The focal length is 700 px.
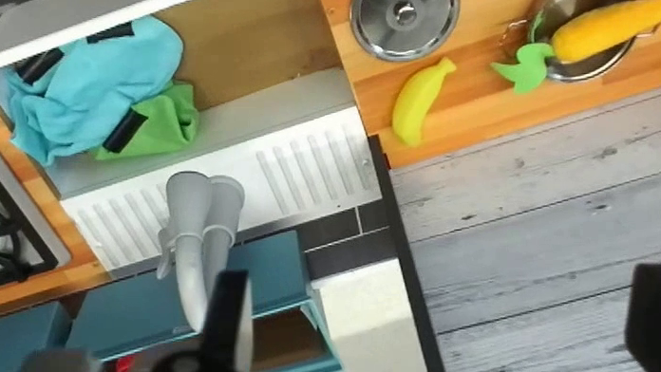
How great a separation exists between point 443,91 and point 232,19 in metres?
0.232

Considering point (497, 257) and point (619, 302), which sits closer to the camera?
point (619, 302)

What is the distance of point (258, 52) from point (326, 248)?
22.3 cm

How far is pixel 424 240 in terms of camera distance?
625 millimetres

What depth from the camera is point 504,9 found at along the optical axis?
24.81 inches

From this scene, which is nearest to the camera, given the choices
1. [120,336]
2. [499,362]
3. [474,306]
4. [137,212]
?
[499,362]

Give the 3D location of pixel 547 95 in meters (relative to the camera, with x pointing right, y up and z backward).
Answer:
(0.210, 0.087, -0.681)

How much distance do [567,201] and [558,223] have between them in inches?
1.10

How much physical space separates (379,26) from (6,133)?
370mm

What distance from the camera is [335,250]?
0.701 metres

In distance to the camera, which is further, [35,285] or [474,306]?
[35,285]

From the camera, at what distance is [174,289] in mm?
696

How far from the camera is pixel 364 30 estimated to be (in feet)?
2.068

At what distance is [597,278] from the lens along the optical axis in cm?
53.0

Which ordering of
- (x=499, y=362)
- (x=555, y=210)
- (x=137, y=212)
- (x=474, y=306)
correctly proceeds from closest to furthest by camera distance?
(x=499, y=362) → (x=474, y=306) → (x=555, y=210) → (x=137, y=212)

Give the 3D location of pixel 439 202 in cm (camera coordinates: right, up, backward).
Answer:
(10.3, -1.6, -66.0)

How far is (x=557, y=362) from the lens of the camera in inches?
19.00

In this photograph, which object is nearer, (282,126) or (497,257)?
(497,257)

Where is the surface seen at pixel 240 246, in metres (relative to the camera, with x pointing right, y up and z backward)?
(-0.092, -0.062, -0.713)

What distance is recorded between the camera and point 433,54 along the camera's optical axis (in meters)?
0.649

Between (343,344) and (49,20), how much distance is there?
1.413 ft

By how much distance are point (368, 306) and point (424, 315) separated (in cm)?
18.6

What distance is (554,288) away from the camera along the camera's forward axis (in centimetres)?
53.6
